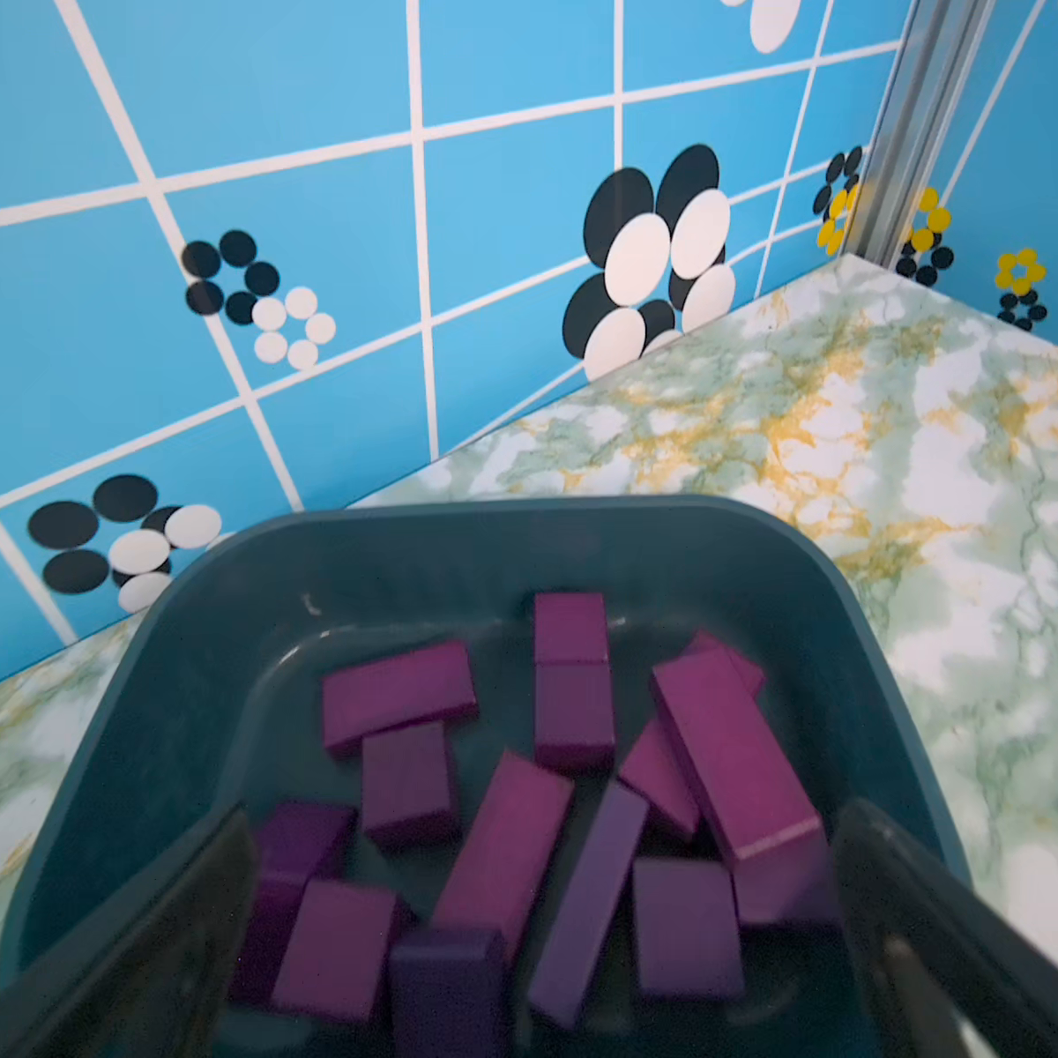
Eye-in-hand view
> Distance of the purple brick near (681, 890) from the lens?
Approx. 17.4 cm
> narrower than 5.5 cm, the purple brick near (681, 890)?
Yes
